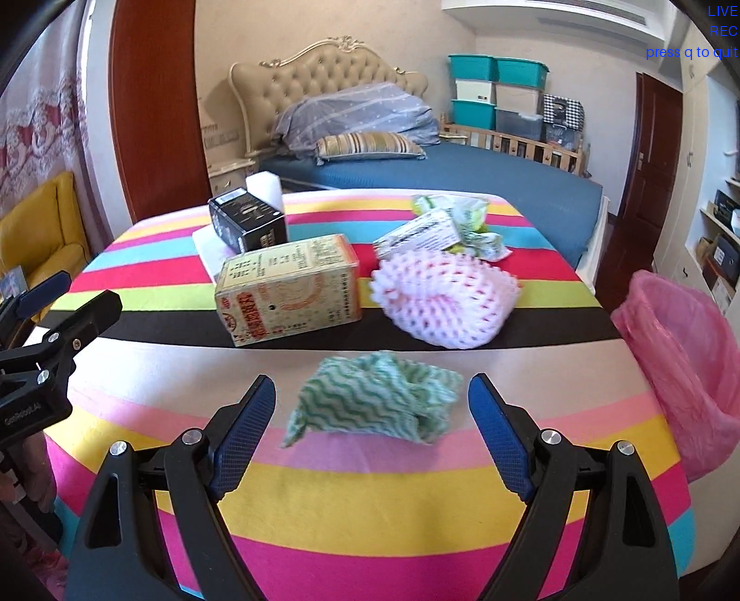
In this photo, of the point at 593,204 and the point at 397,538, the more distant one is the point at 593,204.
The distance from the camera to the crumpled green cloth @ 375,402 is 13.1 cm.
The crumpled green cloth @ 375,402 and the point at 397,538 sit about 7.0 cm from each other.
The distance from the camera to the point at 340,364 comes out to 14.1 cm.
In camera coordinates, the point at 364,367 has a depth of 14.0 cm.
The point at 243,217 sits 20.8 cm from the camera.
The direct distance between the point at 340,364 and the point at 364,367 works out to 1.2 cm.
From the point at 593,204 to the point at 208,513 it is 157.5 cm.
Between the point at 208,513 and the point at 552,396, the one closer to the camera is the point at 208,513.
